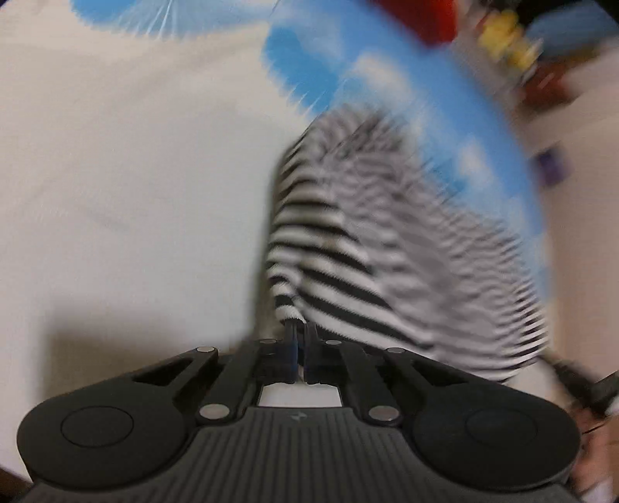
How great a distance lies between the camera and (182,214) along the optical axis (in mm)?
205

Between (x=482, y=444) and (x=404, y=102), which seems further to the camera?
(x=404, y=102)

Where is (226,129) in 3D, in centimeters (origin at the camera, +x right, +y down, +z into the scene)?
(-7.1, -11.9, 24.3)

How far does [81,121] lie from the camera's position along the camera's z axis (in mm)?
166

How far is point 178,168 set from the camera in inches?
8.29

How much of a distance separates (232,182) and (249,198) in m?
0.021

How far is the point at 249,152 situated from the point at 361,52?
38.7 cm

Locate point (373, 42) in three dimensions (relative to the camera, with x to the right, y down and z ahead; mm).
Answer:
(159, -477, 493)

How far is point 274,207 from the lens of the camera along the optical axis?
0.826 ft

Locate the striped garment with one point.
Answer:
[348,240]

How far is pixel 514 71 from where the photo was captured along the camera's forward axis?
0.965 m

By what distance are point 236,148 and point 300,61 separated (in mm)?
199

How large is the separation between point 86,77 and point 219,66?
145 mm

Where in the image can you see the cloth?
(361, 258)

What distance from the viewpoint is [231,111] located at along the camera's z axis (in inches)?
9.86

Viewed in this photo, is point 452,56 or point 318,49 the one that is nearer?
point 318,49

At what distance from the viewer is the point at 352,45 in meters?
0.436

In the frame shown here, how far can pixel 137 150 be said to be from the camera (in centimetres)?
19.3

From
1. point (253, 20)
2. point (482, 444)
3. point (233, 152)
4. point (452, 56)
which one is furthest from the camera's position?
point (452, 56)
